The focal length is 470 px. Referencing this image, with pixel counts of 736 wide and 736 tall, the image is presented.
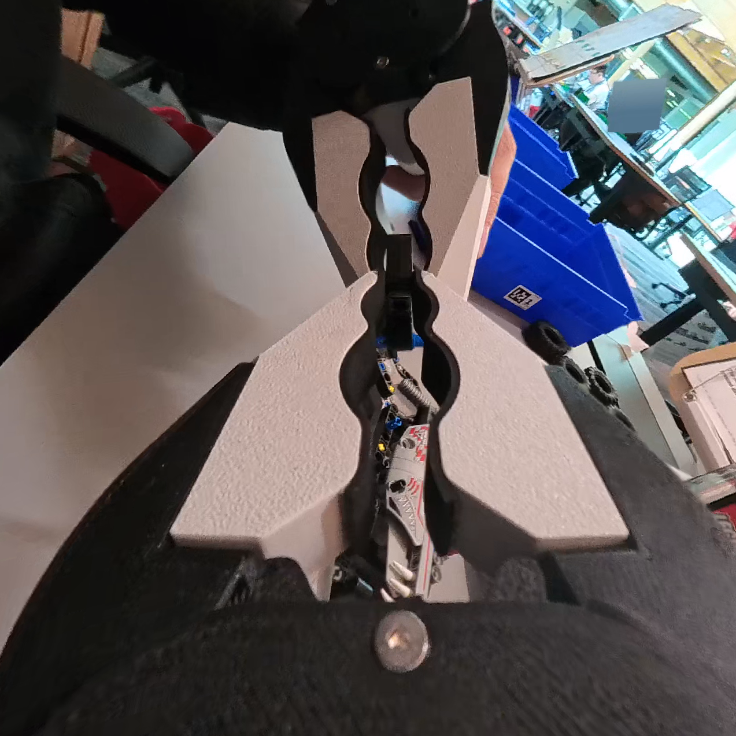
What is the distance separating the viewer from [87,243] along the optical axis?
0.329 m

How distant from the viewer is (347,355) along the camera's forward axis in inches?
3.84

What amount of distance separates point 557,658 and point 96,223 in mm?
393

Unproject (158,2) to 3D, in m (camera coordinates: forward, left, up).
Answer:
(0.301, 0.142, 0.251)

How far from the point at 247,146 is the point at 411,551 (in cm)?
42.9

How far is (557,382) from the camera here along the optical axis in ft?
0.290

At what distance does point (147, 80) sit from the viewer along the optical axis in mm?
1581

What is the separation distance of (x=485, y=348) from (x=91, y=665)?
7.7 centimetres

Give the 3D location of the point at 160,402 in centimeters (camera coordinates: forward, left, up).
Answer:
(27.9, 11.6, -1.6)

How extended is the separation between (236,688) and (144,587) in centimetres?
2.0

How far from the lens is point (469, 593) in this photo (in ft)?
1.043

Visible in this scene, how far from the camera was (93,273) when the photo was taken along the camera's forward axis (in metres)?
0.299

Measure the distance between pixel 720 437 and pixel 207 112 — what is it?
1.818ft

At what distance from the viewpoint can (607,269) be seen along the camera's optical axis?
657mm

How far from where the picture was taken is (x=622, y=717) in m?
0.047

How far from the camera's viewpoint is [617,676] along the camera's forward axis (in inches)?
1.94

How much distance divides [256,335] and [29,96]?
197mm

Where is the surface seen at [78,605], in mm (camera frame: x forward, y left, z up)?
(62, 34, -28)
